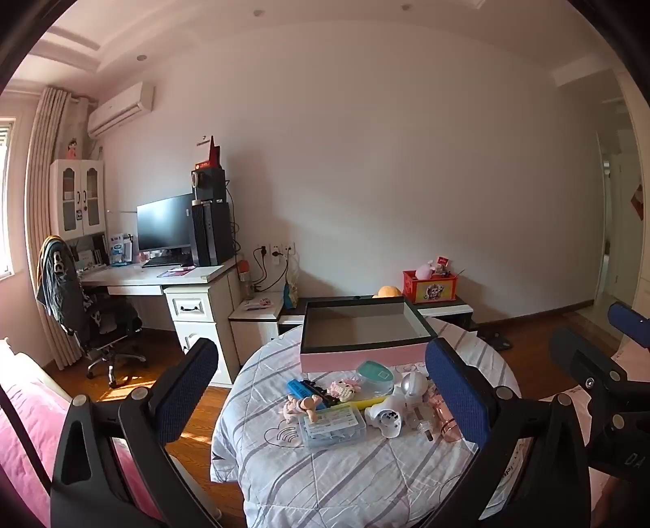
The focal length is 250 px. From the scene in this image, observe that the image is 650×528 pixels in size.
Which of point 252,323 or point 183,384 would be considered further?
point 252,323

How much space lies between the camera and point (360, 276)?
1.637 meters

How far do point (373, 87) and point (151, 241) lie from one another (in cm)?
188.0

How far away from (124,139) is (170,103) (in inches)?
22.03

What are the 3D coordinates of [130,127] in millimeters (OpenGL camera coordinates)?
(-1659, 1225, -1454)

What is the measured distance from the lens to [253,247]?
1.626m

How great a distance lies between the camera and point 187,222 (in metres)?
1.450

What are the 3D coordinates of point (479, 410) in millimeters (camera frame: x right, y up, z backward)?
(53, -47, -60)

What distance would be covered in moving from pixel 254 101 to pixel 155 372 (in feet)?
6.636

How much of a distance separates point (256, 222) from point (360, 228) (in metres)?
0.676

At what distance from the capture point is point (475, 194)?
4.835ft

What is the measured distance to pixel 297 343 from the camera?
21.95 inches

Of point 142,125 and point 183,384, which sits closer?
point 183,384

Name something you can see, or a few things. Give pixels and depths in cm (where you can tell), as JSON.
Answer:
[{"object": "teal-lidded container", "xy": [375, 376], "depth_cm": 38.8}, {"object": "white desk", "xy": [162, 282], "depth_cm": 115.0}, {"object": "red box", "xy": [428, 284], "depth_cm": 141.8}, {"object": "blue case", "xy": [303, 392]}, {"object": "clear plastic case", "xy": [331, 425]}, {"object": "office chair", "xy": [93, 320]}]

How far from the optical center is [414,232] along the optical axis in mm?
1558

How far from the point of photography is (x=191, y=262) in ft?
4.562

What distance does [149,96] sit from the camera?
1.339 meters

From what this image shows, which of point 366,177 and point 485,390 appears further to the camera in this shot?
point 366,177
